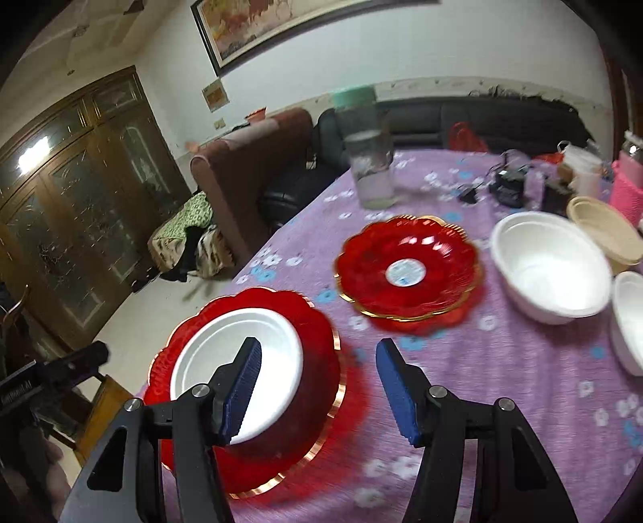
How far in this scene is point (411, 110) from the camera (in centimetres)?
110.1

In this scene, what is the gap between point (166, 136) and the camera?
235.0 cm

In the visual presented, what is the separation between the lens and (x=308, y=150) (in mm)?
1551

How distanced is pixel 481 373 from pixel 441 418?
145mm

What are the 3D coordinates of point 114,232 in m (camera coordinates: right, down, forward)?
(-2.327, -0.520, 2.082)

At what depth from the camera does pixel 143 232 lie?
7.943 feet

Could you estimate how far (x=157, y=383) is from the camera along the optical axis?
19.4 centimetres

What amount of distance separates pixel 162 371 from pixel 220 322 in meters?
0.086

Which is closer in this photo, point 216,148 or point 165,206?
point 216,148

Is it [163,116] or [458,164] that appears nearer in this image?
[458,164]

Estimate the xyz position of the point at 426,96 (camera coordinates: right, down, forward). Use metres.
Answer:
(0.682, -1.140, 1.129)

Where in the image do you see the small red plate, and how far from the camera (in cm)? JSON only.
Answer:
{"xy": [408, 270], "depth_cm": 27.3}

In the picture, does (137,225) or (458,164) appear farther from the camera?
(137,225)

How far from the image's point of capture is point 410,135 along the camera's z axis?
1.172 meters

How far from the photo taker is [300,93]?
58.97 inches

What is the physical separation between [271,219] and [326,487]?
1.377 m

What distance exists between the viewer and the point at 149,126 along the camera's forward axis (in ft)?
6.963

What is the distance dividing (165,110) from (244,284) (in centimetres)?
324.6
